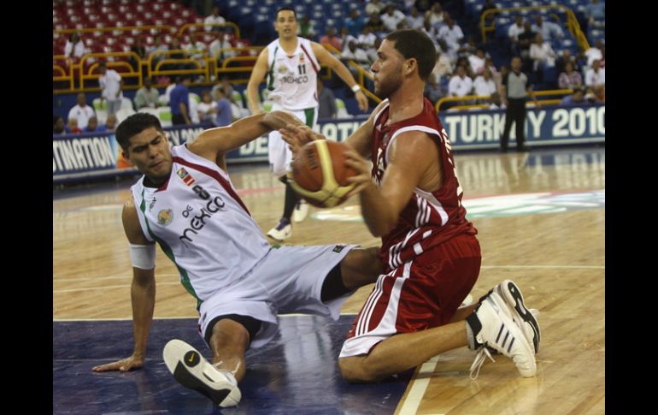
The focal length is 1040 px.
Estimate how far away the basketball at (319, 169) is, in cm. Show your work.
Edges: (289, 173), (357, 173)
Actual size ≈ 29.4 cm
Apparent size = 357 - 289 = 68 px
Depth = focal length × actual size / apparent size = 1040 × 29.4 / 68 = 449.6 cm
